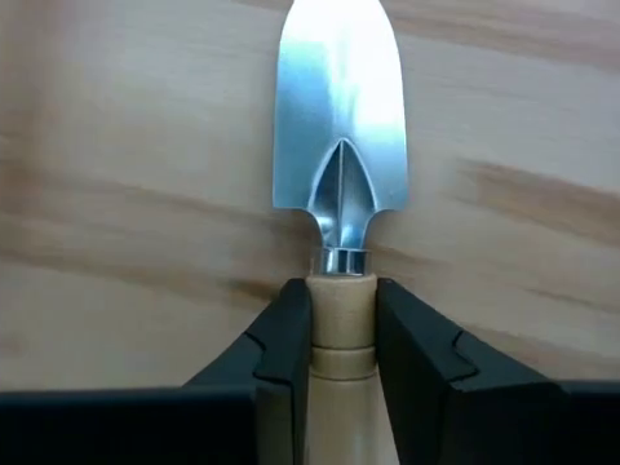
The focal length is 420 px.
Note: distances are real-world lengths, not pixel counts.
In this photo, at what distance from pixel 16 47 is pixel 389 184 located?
10.2cm

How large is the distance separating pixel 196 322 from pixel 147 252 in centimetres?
2.2

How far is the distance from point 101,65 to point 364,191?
75 millimetres

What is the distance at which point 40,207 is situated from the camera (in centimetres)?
10.8

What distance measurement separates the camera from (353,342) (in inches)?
3.74

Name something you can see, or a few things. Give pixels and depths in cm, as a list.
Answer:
- silver-bladed trowel (337, 116): 10.2 cm

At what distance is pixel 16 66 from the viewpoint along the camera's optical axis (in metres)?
0.107

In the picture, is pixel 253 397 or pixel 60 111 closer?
pixel 253 397

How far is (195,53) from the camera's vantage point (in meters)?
0.108

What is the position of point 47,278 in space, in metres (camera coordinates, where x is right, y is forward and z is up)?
(-0.069, 0.109, -0.012)

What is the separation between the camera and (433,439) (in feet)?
0.222

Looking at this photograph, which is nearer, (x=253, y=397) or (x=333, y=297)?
(x=253, y=397)

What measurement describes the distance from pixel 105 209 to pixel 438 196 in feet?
0.285

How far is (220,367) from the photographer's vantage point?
63 millimetres

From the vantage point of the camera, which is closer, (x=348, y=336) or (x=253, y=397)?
(x=253, y=397)

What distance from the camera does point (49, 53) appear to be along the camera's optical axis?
107mm

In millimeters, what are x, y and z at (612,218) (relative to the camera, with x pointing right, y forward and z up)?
(80, 110, 4)

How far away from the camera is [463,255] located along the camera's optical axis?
110 millimetres
